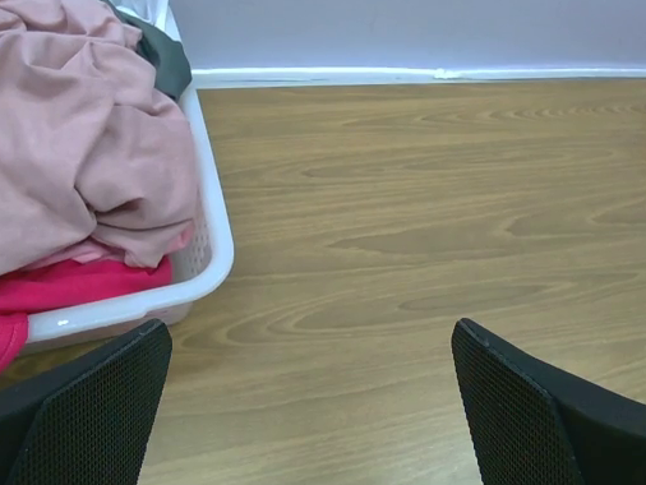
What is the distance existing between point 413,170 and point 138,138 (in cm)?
31.7

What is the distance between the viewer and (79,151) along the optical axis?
27.4 cm

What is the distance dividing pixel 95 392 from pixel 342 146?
47.8 cm

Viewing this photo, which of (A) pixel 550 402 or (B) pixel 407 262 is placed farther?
(B) pixel 407 262

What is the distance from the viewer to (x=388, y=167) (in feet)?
1.79

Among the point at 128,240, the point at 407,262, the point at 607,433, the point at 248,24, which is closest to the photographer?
the point at 607,433

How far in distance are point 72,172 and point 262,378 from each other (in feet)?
0.68

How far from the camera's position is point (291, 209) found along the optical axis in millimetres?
493

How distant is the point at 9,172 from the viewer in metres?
0.27

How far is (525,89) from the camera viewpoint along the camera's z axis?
0.66 metres

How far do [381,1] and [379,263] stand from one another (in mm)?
312

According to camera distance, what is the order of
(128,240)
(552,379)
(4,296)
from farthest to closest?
1. (128,240)
2. (4,296)
3. (552,379)

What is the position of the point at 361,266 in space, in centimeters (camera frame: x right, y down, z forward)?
(3.6, 2.2, 46.5)

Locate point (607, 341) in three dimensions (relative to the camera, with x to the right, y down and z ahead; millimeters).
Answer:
(262, 91, 451)

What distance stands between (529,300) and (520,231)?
8.4 centimetres

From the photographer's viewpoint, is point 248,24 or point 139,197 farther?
point 248,24

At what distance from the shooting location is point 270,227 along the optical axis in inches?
18.76

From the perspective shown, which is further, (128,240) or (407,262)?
(407,262)

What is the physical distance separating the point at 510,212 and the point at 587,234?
0.09 meters

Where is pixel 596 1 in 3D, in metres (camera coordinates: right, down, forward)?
(0.344, -0.302, 0.632)

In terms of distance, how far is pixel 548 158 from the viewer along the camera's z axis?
1.933ft

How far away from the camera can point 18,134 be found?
0.27 metres

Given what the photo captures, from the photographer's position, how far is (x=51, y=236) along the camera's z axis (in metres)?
0.28
